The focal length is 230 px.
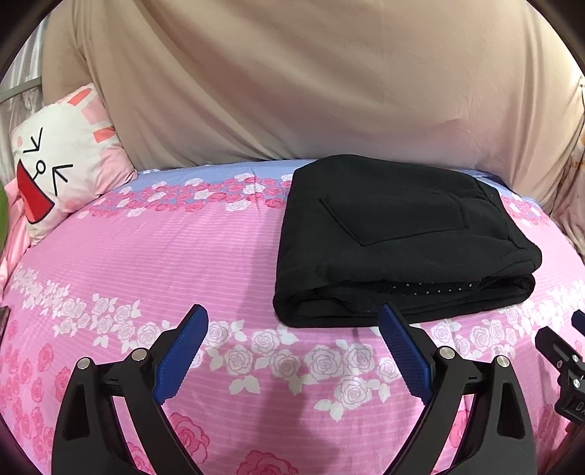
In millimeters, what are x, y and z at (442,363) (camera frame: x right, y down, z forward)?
(55, 43, 60)

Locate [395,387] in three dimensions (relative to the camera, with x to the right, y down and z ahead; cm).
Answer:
(7.3, 10.0, 12.2)

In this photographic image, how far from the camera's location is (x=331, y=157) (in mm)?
316

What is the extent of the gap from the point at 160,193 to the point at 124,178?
0.209 metres

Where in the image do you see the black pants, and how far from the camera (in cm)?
[399, 238], 16.3 cm

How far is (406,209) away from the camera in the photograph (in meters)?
0.180

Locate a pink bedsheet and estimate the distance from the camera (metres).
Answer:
[146,263], 0.228 metres

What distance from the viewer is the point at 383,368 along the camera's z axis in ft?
0.447

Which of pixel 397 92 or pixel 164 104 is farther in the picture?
pixel 164 104

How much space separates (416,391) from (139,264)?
284mm

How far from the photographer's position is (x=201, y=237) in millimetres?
269

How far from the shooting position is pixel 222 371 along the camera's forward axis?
138mm

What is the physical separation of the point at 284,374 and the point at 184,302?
111 millimetres

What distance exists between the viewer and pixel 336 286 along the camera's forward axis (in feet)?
0.489

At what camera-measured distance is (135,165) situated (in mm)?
505

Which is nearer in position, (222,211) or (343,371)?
(343,371)

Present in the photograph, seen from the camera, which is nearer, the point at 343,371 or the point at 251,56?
the point at 343,371

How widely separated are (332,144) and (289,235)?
332 mm

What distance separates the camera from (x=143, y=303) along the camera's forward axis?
18.1cm

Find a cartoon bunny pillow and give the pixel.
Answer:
(62, 161)
